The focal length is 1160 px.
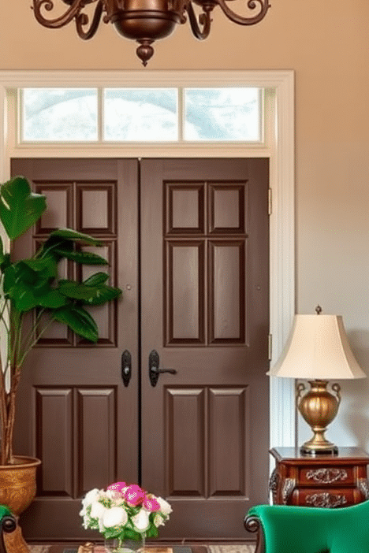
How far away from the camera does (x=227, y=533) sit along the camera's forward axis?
21.5 feet

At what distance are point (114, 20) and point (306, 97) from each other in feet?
9.79

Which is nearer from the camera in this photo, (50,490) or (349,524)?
(349,524)

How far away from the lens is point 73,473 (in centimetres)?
651

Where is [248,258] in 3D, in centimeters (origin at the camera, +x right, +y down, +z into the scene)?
(36, -10, 654)

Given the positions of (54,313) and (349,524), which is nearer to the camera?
(349,524)

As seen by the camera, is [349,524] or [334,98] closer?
[349,524]

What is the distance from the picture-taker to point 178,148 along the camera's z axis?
257 inches

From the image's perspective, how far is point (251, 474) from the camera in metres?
6.53

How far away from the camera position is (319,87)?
643cm

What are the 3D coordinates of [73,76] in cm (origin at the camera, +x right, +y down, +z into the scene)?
(-61, -109, 635)

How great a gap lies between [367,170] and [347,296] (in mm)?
699

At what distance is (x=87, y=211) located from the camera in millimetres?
6532

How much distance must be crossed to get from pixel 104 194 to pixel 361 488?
2180 millimetres

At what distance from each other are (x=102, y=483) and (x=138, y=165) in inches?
71.2

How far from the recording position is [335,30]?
21.1 feet

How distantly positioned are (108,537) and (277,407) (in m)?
2.57

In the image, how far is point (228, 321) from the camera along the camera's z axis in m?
6.53

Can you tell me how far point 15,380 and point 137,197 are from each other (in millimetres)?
1247

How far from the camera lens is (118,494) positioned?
4.04 meters

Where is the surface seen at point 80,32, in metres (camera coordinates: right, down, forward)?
(-0.34, -0.79, 3.79)
